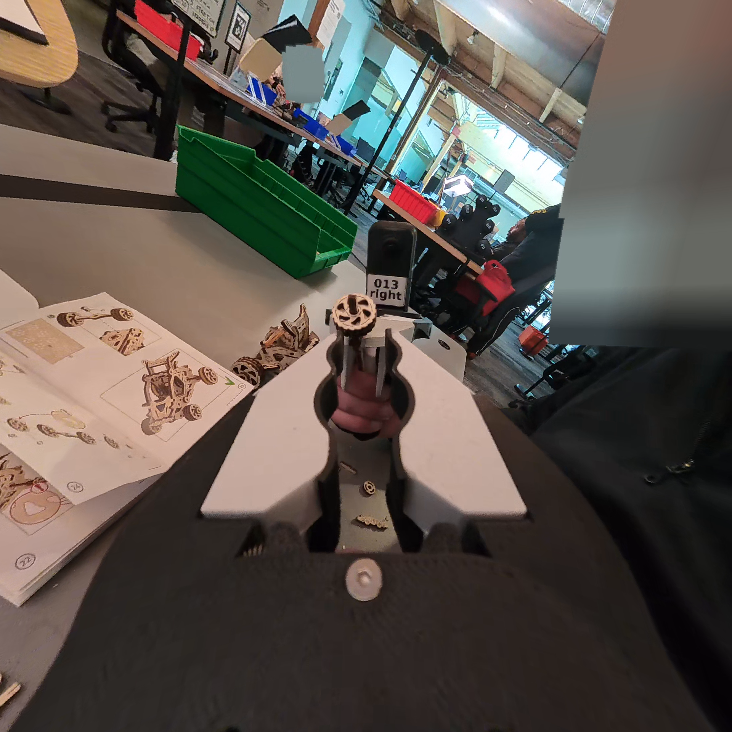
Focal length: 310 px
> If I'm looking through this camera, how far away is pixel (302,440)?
It's about 7.9cm away.
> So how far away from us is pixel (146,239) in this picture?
40.0cm from the camera.
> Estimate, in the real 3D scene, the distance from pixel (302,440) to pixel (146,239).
~45.7cm
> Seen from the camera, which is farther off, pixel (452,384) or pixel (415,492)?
Pixel (452,384) is more distant.
